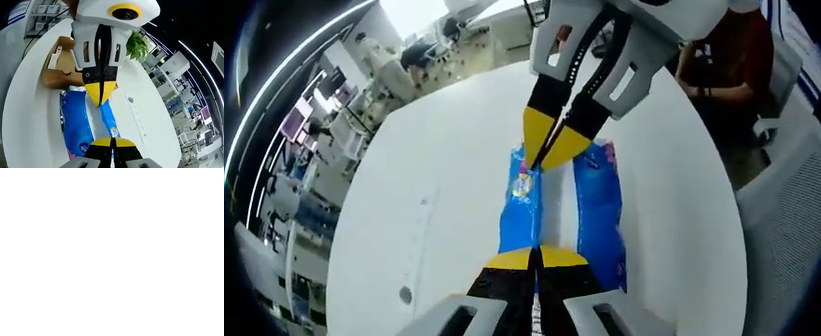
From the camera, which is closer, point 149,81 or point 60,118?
point 60,118

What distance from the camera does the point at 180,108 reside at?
1969 millimetres

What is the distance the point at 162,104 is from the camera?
0.763 metres

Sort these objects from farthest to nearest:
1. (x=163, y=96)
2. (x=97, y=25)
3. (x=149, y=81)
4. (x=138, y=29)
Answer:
(x=138, y=29), (x=163, y=96), (x=149, y=81), (x=97, y=25)

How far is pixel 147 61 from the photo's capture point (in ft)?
11.067

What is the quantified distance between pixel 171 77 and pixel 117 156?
17.521 ft

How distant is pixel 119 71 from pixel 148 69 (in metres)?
3.246

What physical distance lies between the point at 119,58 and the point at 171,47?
638.7 centimetres

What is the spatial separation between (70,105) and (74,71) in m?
0.282

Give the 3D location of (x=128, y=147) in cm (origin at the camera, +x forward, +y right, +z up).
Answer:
(6.7, 1.7, -6.3)

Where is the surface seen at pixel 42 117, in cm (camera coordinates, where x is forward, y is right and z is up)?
(17.6, -20.7, -8.9)

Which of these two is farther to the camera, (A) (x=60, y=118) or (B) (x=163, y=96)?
(B) (x=163, y=96)

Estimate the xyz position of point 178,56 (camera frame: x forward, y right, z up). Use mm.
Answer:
(3890, 4006, 1916)

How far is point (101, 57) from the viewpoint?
0.126 metres

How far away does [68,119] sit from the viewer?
0.377ft

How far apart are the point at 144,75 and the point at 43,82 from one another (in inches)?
36.28

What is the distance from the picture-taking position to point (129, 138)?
0.988 feet

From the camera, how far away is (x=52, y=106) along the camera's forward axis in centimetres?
21.8

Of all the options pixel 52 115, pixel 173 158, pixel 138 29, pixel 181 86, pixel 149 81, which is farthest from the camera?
pixel 138 29

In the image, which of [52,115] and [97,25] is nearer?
[97,25]

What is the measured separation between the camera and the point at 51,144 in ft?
0.470

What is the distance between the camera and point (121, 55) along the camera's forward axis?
0.120m

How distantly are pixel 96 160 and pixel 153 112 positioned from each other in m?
0.605
